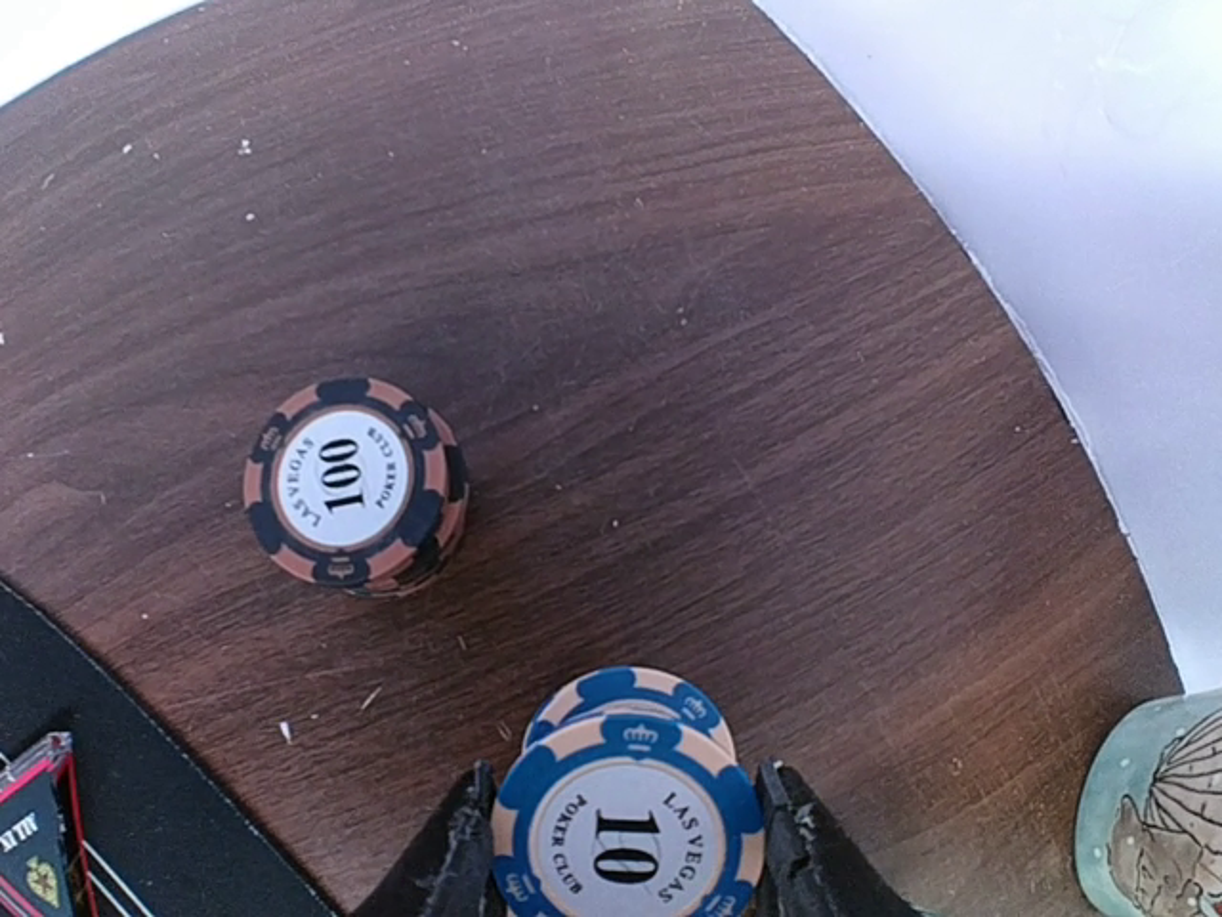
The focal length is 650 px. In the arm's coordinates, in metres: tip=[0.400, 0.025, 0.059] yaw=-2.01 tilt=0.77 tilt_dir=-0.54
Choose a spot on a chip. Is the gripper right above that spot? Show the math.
Chip: at (625, 812)
Spot straight below the gripper: (631, 801)
Gap right in the image ~ -0.002 m
Gap up in the image ~ 0.000 m
Image right, in the arm's axes = (cos(yaw), sin(yaw)) = (cos(-2.01), sin(-2.01)) = (-0.425, -0.905)
Image up, in the arm's axes = (-sin(yaw), cos(yaw)) = (0.905, -0.425)
Move = gap right * image right + gap up * image up = -0.002 * (-0.425, -0.905) + 0.000 * (0.905, -0.425) = (0.001, 0.002) m
New position = tip + move = (0.400, 0.025) + (0.001, 0.002) = (0.401, 0.027) m
Distance to move = sqrt(0.001**2 + 0.002**2) = 0.002 m
Lined up (within 0.02 m)? 0.002 < 0.02, so yes
